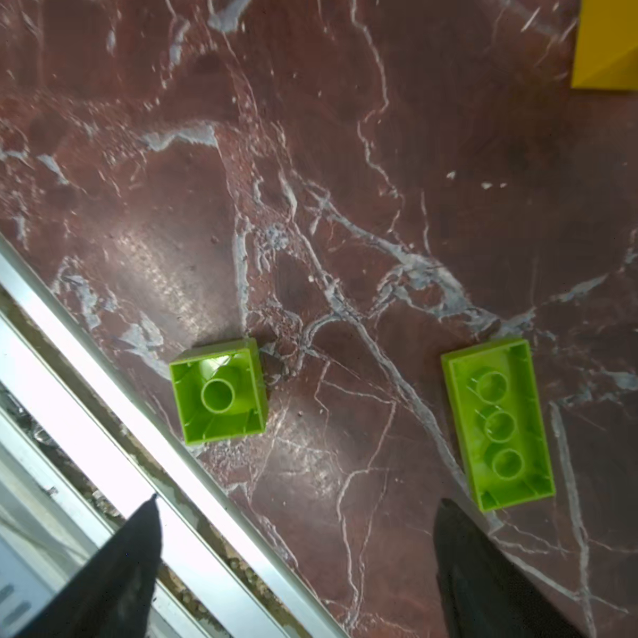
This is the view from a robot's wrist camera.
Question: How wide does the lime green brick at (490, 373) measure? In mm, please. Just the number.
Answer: 35

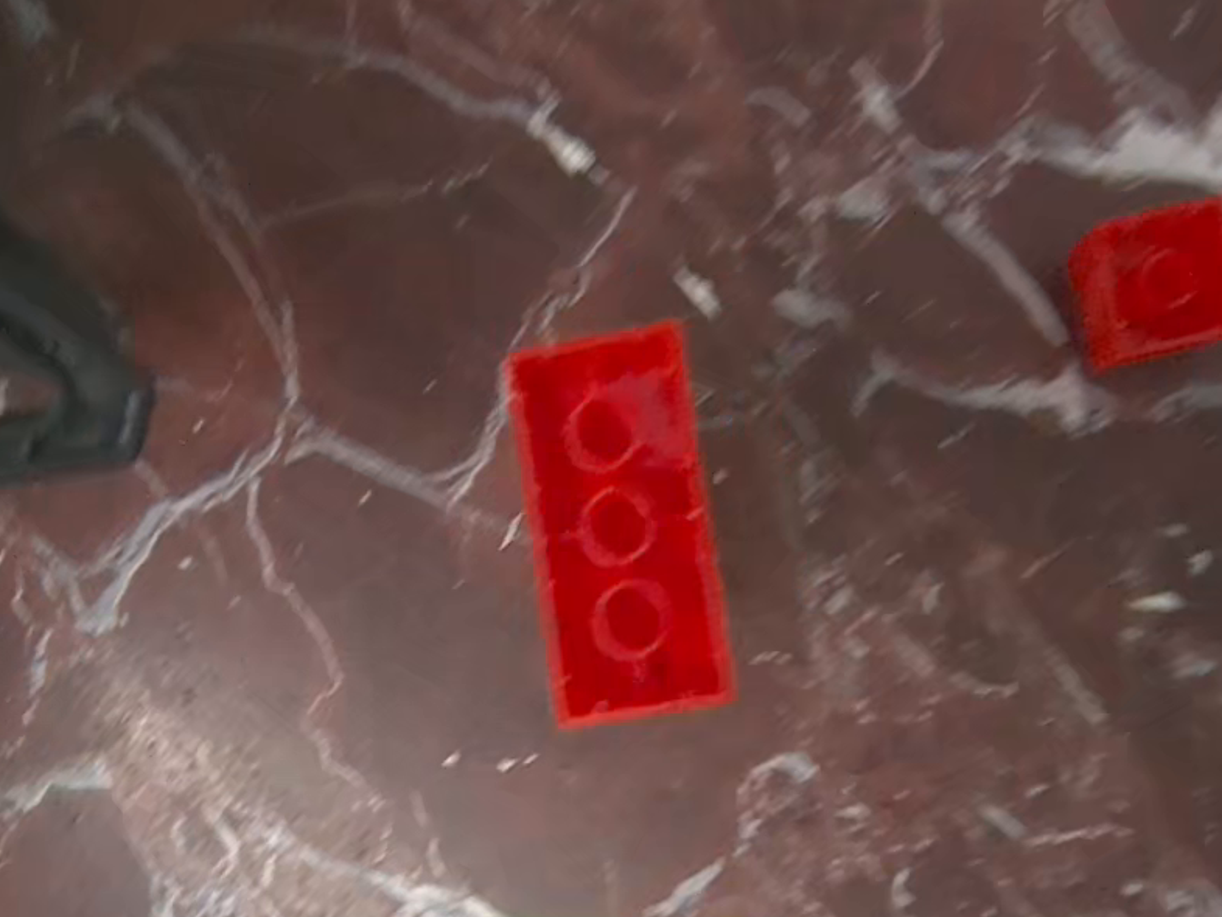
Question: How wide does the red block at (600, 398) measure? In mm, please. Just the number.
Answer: 32

